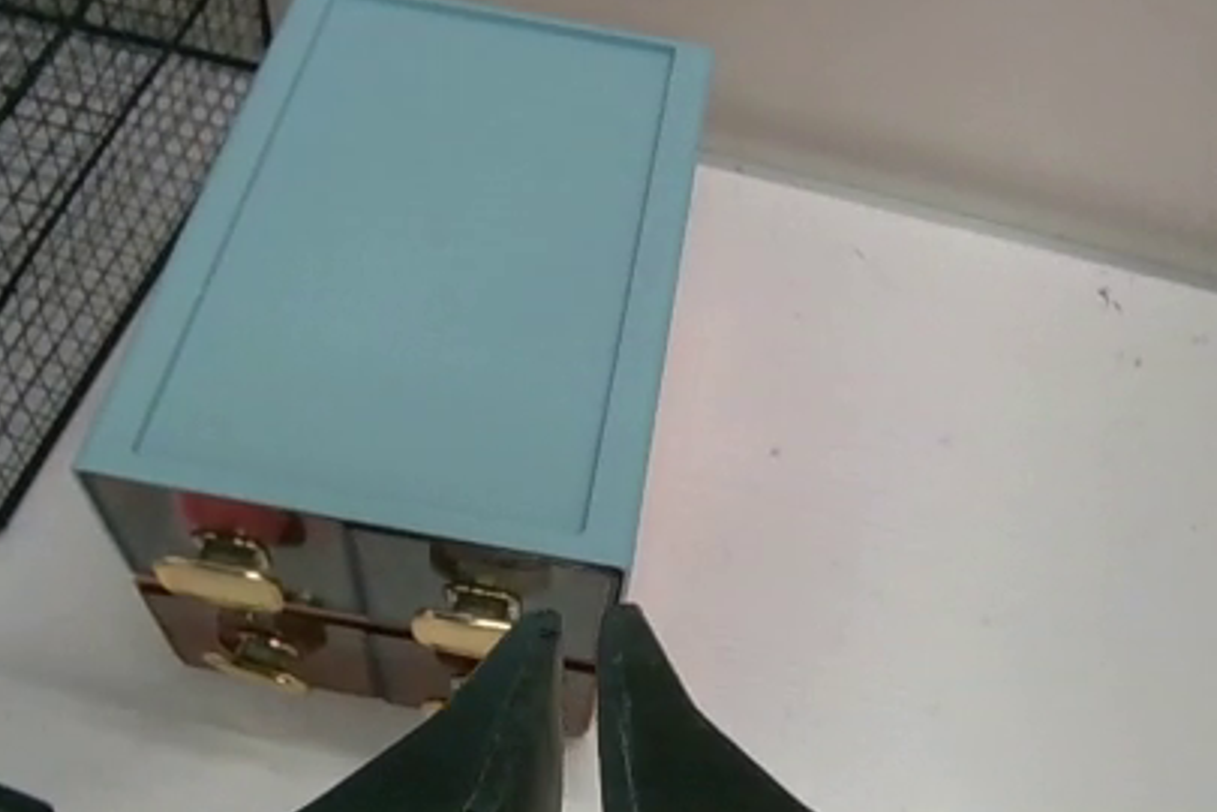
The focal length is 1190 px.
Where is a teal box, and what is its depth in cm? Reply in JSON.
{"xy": [374, 422], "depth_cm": 35.6}
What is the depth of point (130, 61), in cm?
62.6
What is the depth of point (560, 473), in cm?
35.3
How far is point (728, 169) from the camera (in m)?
0.63
